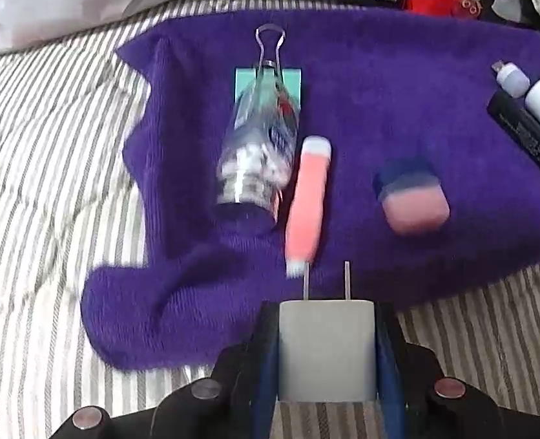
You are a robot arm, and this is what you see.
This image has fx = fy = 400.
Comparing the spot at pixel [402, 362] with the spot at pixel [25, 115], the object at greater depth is the spot at pixel [25, 115].
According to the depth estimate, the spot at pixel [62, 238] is 0.200 metres from the camera.
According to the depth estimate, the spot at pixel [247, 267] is 0.187 metres from the camera.
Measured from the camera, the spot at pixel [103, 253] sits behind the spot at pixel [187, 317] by 0.053 metres.
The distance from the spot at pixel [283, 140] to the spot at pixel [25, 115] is 0.203 metres.
